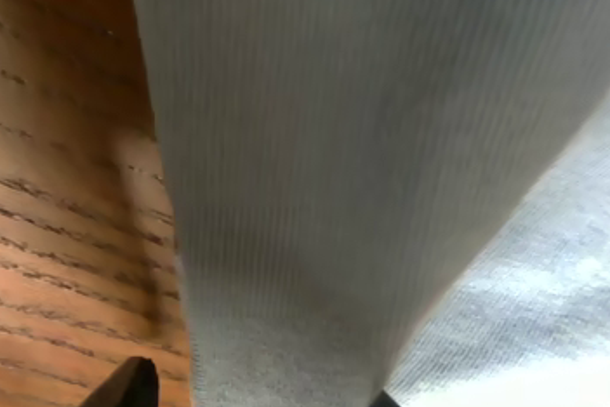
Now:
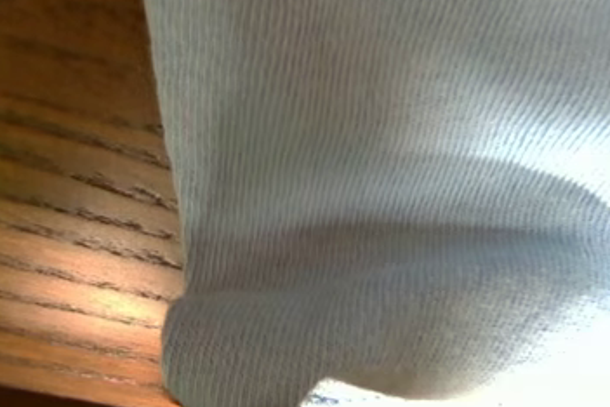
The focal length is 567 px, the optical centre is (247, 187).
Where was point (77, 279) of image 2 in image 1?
out of view
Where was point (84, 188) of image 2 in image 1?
out of view
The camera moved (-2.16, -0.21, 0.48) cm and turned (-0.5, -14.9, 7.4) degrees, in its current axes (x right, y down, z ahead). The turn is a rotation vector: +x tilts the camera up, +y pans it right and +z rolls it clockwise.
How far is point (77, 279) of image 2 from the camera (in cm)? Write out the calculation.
In image 1: out of view, so can't triangulate
Estimated depth: about 8.6 cm
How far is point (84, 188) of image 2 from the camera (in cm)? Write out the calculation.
In image 1: out of view, so can't triangulate
Estimated depth: about 7.4 cm
